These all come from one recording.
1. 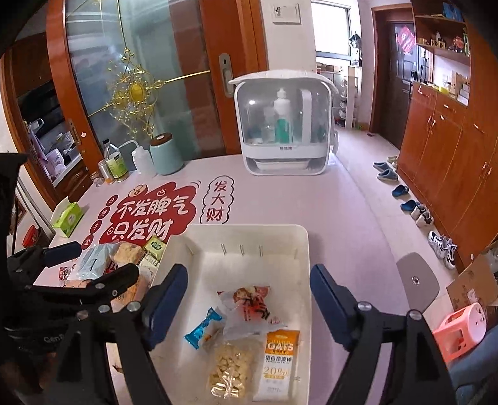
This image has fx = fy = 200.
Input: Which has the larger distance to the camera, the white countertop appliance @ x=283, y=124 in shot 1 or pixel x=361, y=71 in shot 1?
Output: Pixel x=361, y=71 in shot 1.
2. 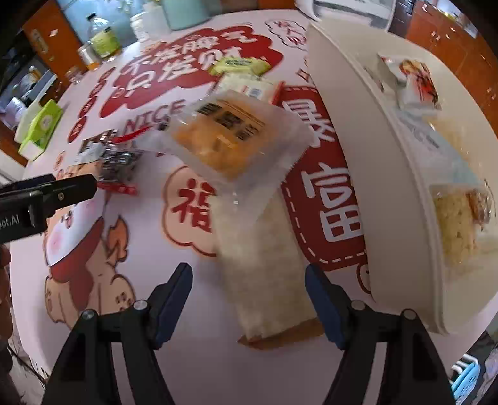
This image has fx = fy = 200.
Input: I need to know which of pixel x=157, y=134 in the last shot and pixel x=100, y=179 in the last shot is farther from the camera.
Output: Pixel x=100, y=179 in the last shot.
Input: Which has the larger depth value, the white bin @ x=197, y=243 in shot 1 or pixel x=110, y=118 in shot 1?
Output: Pixel x=110, y=118 in shot 1.
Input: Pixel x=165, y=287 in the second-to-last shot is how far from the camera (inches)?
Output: 3 in.
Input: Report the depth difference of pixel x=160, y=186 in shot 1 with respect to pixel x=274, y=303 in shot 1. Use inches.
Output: 13 in.
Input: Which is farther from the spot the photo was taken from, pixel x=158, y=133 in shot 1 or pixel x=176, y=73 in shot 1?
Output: Pixel x=158, y=133 in shot 1.
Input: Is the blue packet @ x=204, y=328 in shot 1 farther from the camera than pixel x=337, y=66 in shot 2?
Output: Yes.
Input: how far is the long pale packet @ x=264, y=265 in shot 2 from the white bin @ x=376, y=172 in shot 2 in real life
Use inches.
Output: 4 in.
